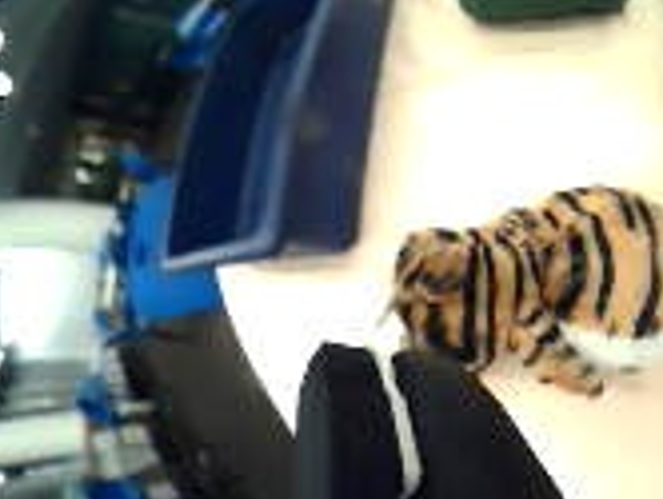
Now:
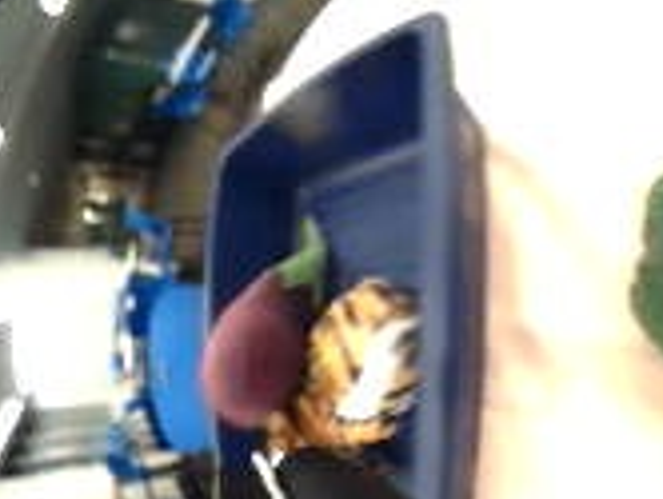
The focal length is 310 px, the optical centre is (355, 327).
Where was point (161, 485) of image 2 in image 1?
[131, 432]
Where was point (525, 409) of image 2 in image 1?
[407, 85]
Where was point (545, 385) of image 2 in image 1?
[420, 66]
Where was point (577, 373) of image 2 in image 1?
[441, 52]
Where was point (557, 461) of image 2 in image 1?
[435, 107]
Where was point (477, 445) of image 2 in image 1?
[374, 122]
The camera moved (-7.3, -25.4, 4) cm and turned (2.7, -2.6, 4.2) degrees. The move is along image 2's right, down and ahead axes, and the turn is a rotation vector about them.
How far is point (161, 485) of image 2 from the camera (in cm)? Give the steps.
Match in image 1: (131, 432)
Lens distortion: too large to triangulate
Depth by eye ≈ 255.7 cm
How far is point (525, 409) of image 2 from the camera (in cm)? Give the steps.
Match in image 1: (407, 85)
Lens distortion: too large to triangulate
Depth by eye ≈ 18.6 cm
